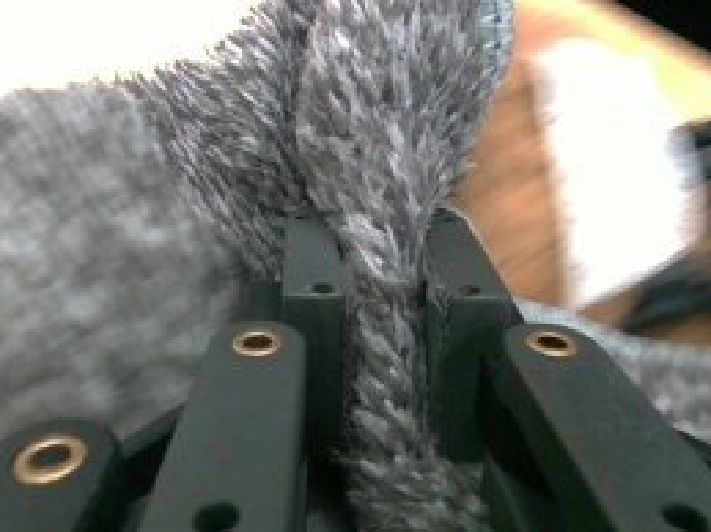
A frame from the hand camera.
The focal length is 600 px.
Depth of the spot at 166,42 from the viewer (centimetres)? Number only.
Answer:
32.5
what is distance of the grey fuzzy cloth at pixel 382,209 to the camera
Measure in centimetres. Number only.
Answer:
9.9
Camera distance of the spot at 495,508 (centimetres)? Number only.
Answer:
7.8
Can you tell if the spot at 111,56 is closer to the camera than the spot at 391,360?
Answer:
No
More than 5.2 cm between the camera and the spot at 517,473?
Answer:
Yes
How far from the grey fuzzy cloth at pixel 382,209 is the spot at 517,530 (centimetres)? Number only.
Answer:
5.1
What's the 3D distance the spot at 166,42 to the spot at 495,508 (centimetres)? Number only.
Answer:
31.7
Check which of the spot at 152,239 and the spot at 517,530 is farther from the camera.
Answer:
spot at 152,239
